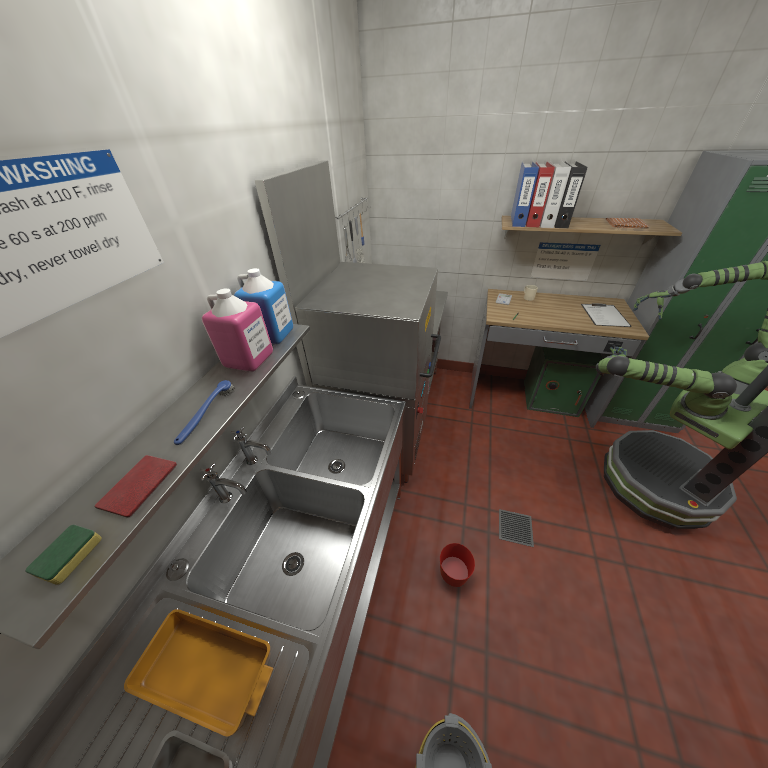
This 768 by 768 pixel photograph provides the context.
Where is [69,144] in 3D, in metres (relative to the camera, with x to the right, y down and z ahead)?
(-0.658, -0.501, 0.663)

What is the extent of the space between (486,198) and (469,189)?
0.445 ft

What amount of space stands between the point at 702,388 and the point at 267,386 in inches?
79.49

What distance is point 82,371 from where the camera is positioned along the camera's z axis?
74.5 centimetres

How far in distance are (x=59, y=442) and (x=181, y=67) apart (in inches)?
40.58

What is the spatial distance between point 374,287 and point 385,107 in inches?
53.72

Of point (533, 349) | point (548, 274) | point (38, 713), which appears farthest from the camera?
point (533, 349)

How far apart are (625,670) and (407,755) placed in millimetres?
1067

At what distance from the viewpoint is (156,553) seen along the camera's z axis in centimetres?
102.0

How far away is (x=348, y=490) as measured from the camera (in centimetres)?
126.4

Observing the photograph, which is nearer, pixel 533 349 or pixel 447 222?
pixel 447 222

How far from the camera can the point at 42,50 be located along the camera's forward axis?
0.60 meters

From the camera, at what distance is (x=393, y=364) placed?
5.129ft

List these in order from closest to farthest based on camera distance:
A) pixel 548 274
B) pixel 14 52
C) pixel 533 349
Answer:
1. pixel 14 52
2. pixel 548 274
3. pixel 533 349

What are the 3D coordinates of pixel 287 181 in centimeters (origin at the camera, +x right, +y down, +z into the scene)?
(-40.0, -83.9, 131.1)

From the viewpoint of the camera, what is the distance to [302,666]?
0.85 metres

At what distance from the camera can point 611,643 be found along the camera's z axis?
155.9cm

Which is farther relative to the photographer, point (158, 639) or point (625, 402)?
point (625, 402)

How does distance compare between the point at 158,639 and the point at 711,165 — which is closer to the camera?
the point at 158,639

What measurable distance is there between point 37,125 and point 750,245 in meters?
2.83

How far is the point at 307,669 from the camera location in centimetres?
84.7

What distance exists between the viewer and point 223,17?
97.5 centimetres

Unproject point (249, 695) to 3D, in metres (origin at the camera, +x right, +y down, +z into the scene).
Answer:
(-0.329, 0.762, 0.774)
